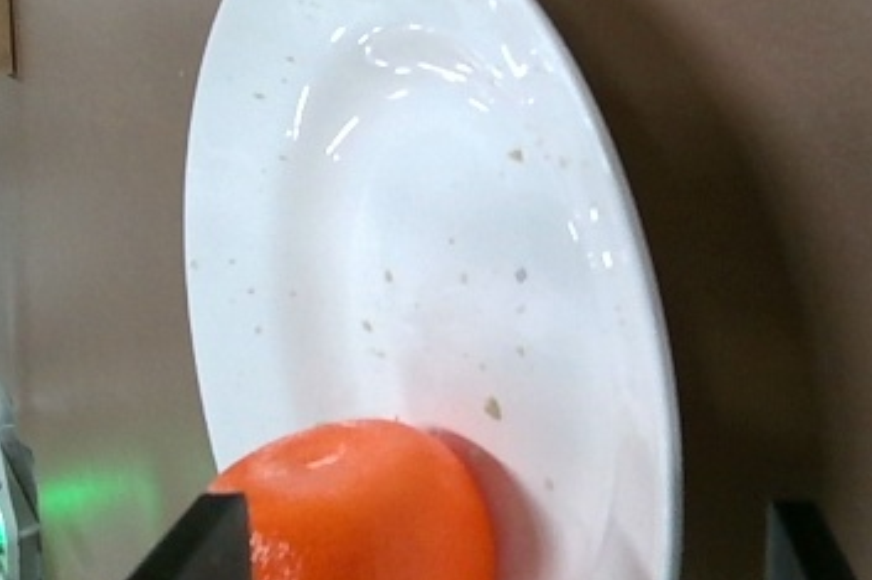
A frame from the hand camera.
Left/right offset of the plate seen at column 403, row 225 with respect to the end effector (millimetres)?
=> 36 left
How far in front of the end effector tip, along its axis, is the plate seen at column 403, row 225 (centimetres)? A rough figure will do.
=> 10
